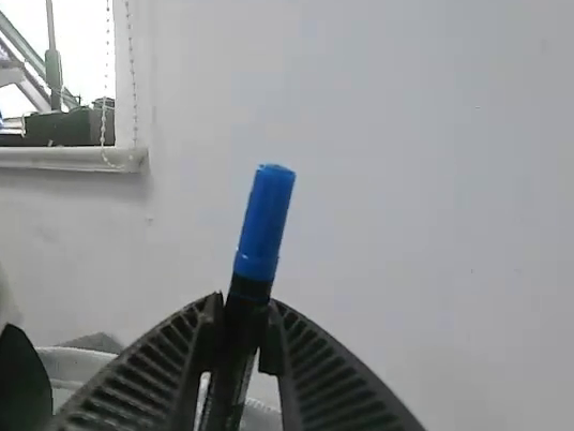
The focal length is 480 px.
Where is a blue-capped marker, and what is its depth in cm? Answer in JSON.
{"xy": [257, 256], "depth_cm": 11.9}
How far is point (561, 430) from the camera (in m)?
0.380
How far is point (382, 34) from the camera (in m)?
0.423
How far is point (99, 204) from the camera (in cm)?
67.3
